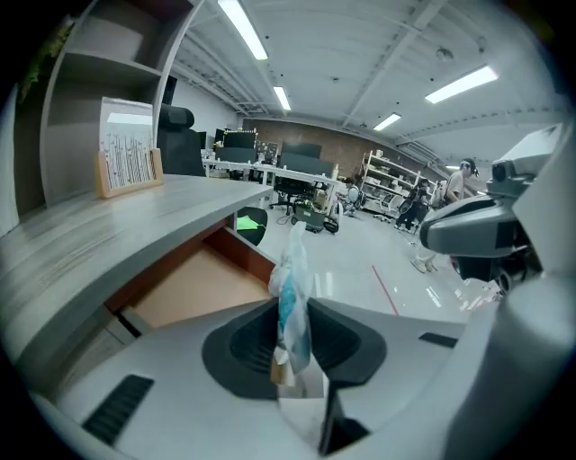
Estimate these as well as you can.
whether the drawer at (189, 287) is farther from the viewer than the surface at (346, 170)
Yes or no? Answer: No.
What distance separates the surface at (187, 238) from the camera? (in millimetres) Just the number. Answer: 76
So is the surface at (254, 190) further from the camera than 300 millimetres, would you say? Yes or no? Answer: No.
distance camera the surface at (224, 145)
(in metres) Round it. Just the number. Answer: 2.10
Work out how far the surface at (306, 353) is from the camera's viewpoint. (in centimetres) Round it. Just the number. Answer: 8
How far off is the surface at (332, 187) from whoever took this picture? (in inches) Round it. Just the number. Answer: 82
